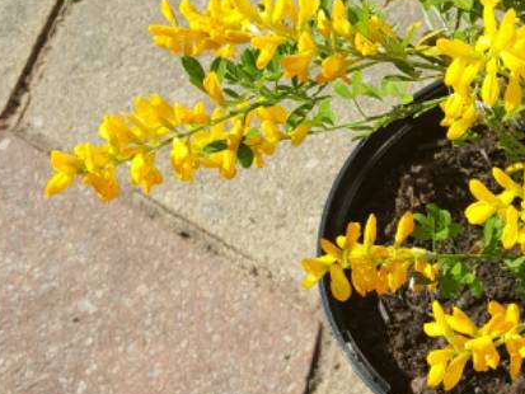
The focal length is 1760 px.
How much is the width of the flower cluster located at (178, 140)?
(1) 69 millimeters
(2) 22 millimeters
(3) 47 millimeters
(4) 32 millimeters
4

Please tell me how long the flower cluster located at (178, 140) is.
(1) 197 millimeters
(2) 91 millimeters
2

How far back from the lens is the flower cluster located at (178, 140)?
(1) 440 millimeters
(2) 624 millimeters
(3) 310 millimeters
2

